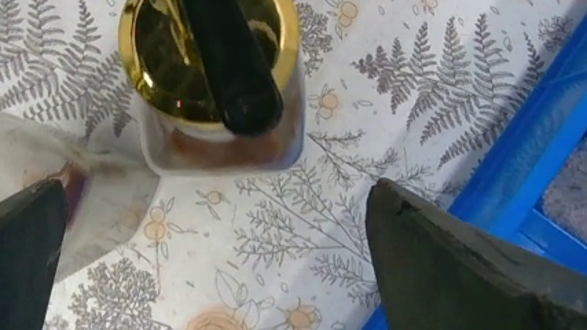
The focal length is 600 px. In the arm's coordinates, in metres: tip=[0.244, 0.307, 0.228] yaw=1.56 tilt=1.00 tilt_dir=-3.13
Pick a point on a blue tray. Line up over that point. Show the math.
Blue tray: at (580, 99)
Spot straight below the gripper: (231, 195)
Error right in the picture ≈ 0.170 m
Error up in the picture ≈ 0.044 m
Picture right, in the arm's axes = (cos(yaw), sin(yaw)) = (cos(1.56), sin(1.56)) = (0.011, 1.000)
Picture up, in the arm's axes = (-sin(yaw), cos(yaw)) = (-1.000, 0.011)
Move = error right × picture right + error up × picture up = 0.170 × (0.011, 1.000) + 0.044 × (-1.000, 0.011) = (-0.042, 0.170) m
Target = tip + move = (0.244, 0.307) + (-0.042, 0.170) = (0.202, 0.477) m
Distance to move = √((-0.042)² + 0.170²) = 0.175 m
Already lined up (within 0.02 m)? 0.175 ≥ 0.02, so no
